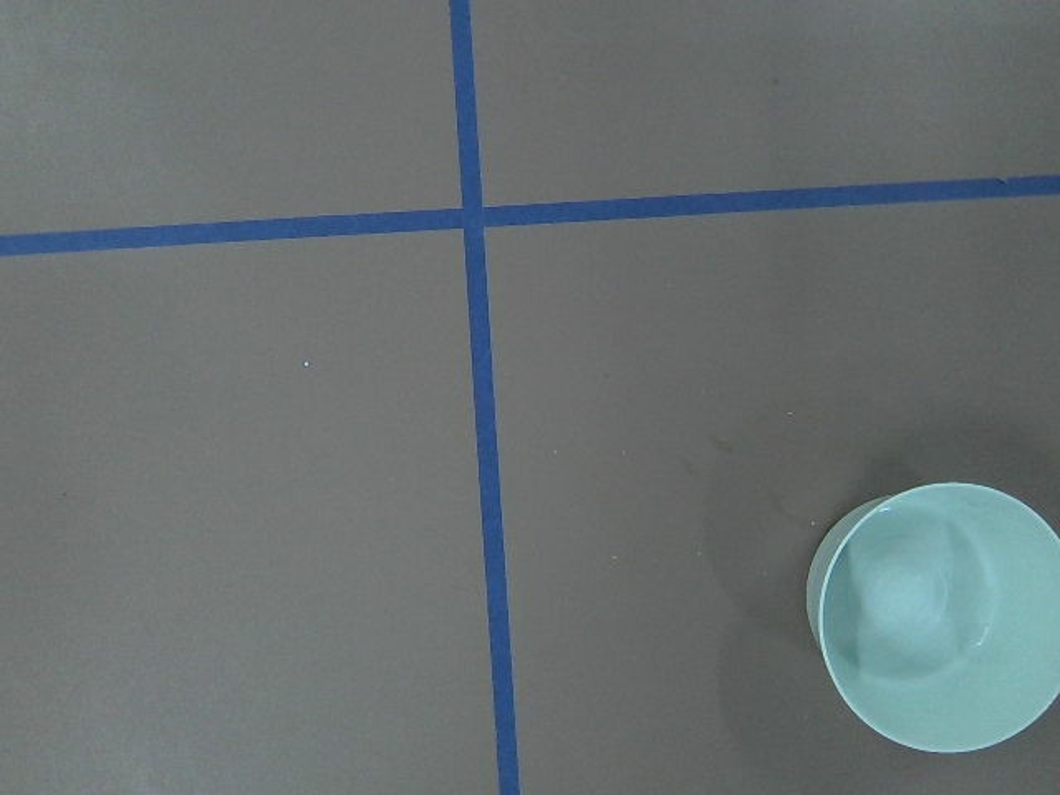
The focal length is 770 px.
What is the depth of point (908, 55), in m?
0.401
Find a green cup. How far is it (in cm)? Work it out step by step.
Pixel: (933, 587)
Endpoints: (933, 486), (933, 751)
Span in the image = 751 - 486 = 265 px
Actual span ≈ 12.3 cm
Distance = focal length × actual span / span in the image = 770 × 12.3 / 265 = 35.7 cm
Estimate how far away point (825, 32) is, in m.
0.400
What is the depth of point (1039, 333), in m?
0.401
